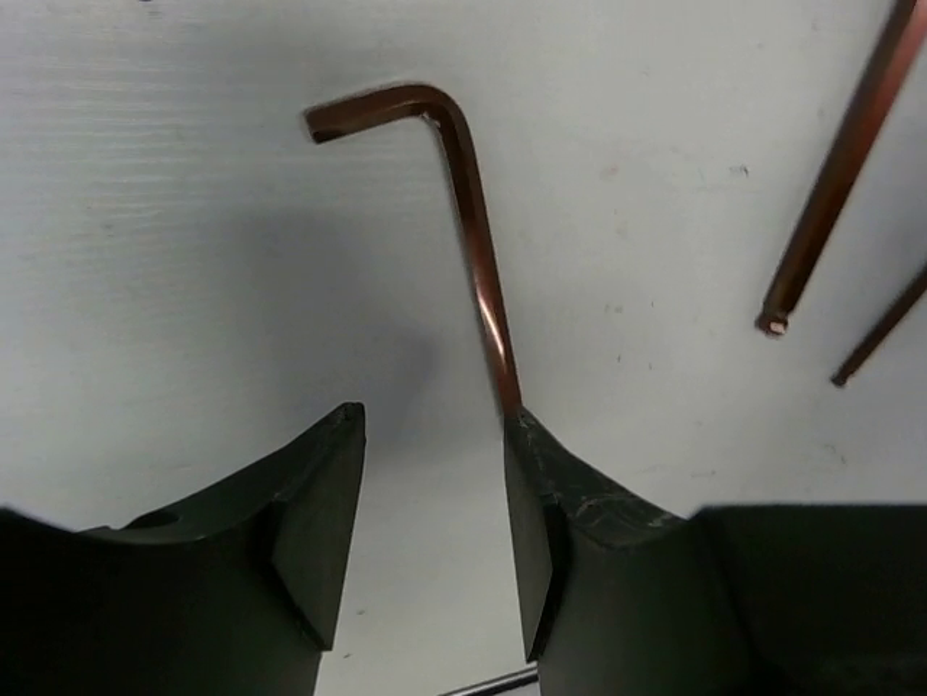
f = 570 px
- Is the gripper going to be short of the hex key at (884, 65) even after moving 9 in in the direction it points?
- No
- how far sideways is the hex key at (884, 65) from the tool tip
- Right 141 mm
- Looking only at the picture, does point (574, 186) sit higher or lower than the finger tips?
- Higher
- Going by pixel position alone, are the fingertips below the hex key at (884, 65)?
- Yes
